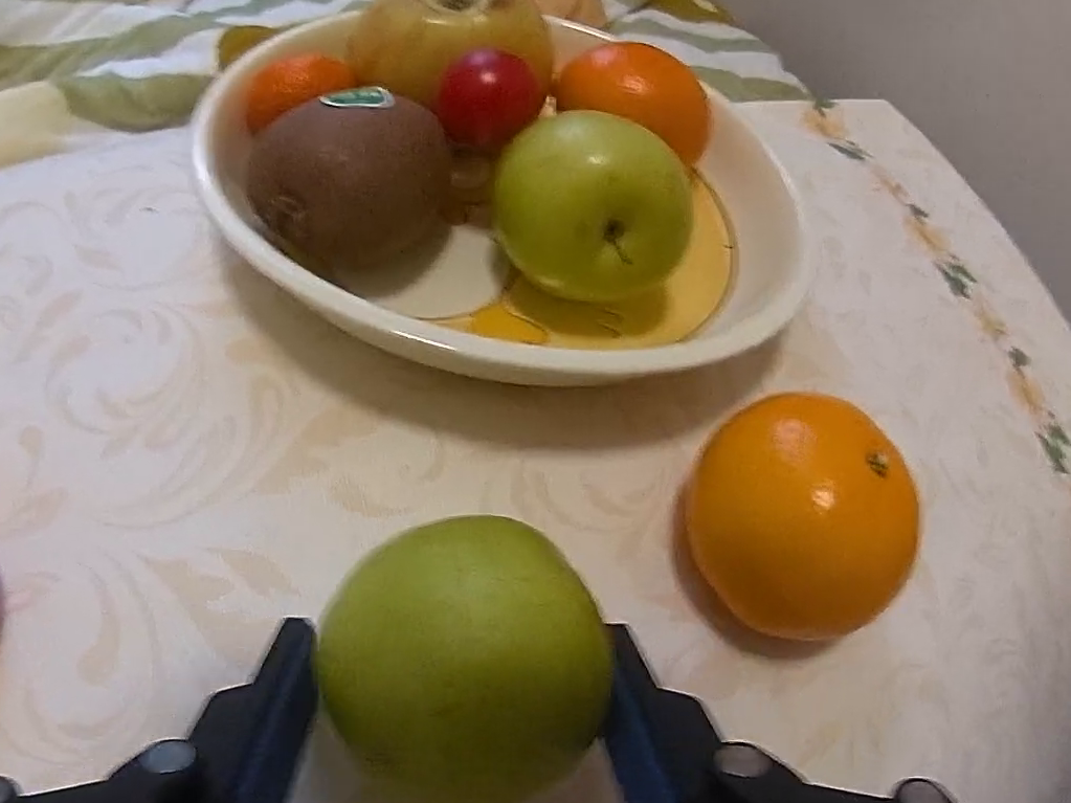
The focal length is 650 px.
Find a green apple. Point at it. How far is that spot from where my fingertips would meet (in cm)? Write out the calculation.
Where the fingertips would meet: pixel (456, 638), depth ≈ 13.1 cm
Green apple: pixel (463, 664), depth ≈ 8.8 cm
Ahead = object depth − fingertip depth = 8.8 − 13.1 = -4.3 cm
Right of the fingertips ≈ 0.1 cm
Down from the fingertips ≈ -0.7 cm
Straight-line distance = √(ahead² + right² + down²) = √((-4.3)² + 0.1² + (-0.7)²) = 4.4 cm
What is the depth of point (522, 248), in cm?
15.4
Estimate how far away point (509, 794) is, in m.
0.10
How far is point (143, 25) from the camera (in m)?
0.53
